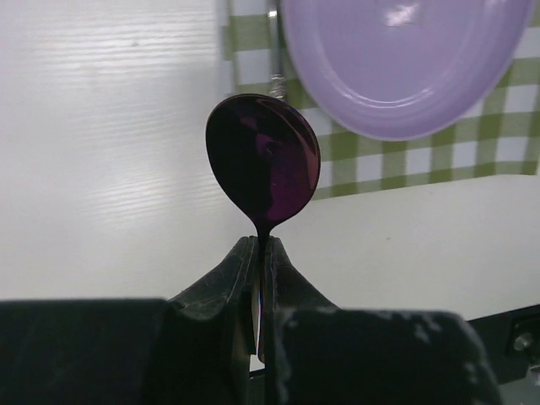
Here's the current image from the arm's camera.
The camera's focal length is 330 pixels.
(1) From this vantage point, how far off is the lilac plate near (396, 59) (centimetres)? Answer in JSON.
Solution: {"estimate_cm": 27.0}
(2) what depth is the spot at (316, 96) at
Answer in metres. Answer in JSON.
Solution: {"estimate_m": 0.259}
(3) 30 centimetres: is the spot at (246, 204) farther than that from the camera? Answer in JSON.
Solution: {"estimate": false}
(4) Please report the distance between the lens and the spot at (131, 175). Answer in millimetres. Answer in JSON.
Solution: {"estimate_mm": 269}
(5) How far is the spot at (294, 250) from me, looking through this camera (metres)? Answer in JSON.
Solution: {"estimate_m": 0.327}
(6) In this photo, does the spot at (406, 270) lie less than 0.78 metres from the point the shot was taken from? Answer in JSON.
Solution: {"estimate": true}
